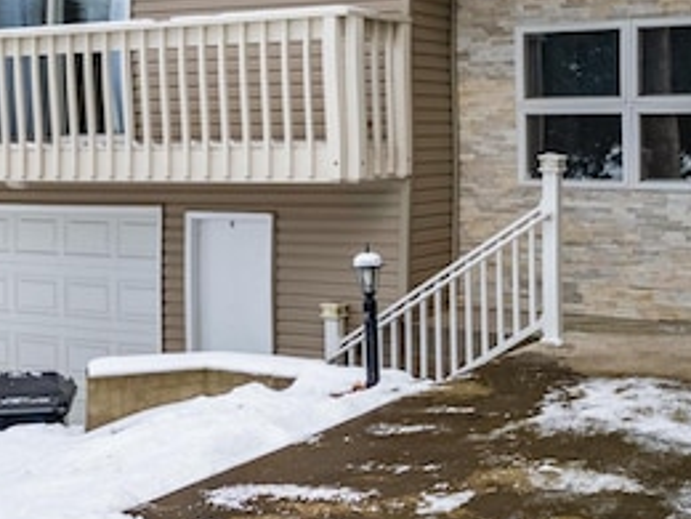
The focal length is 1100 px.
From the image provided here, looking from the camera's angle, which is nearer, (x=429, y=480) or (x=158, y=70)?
(x=429, y=480)

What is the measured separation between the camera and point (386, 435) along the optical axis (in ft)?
17.1

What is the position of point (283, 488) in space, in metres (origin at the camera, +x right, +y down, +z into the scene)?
(-0.23, 0.88, 4.49)

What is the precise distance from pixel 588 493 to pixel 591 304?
3.87 m

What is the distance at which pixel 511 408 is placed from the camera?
5467 mm

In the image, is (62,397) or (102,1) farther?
(102,1)

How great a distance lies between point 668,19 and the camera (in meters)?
7.36

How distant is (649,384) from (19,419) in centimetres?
406

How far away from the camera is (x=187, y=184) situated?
8972mm

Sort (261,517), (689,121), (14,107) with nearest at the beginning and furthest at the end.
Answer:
(261,517), (689,121), (14,107)

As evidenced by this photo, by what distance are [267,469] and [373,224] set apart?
3.64m

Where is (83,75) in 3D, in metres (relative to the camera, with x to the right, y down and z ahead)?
(-1.92, -1.37, 8.34)

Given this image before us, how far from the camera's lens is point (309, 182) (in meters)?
7.46

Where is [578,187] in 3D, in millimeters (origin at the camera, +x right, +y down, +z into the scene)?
(1690, -517, 7877)

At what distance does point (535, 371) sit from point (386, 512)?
235cm

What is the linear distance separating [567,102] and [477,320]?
1728 mm

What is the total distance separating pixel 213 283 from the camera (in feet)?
29.8

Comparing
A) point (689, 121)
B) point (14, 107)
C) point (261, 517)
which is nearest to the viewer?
point (261, 517)

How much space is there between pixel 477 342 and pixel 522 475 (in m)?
3.49

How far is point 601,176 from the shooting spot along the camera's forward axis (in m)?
7.80

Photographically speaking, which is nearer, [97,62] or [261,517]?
[261,517]

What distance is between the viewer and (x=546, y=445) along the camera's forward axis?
4794mm

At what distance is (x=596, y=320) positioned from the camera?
7724 mm
